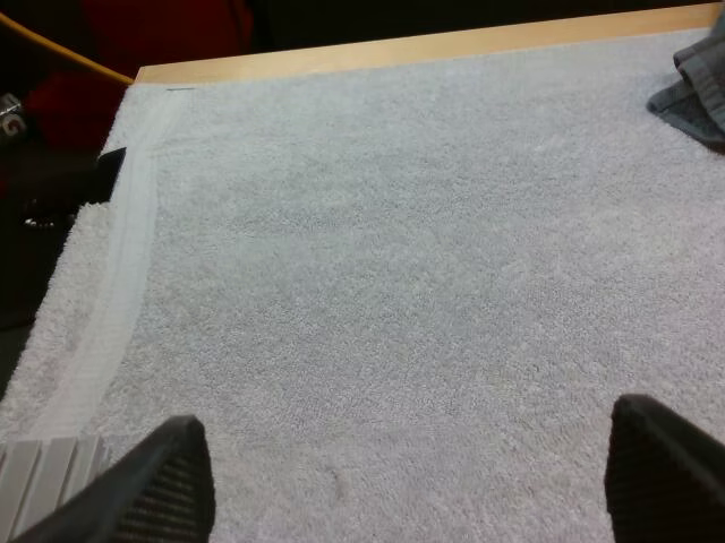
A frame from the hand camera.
**How far do you reckon the surface at (42, 242) is from the surface at (326, 138) in cm? Number only.**
23.3

**Checking: how far is the surface at (352, 408) from my camera right now in cm? Number only.**
38.2

**What's the as-the-crow-flies distance from the surface at (455, 390) to the surface at (352, 408) in cm? Number only.**
5.8

**I'd like to know the distance between the surface at (7, 265) and the surface at (209, 184). Use cm. Number only.**
15.4

**Verify: the surface at (455, 390) has smaller depth from the camera than the surface at (209, 184).**
yes

**depth of the surface at (245, 492)
Use cm. Number only.**
35.1

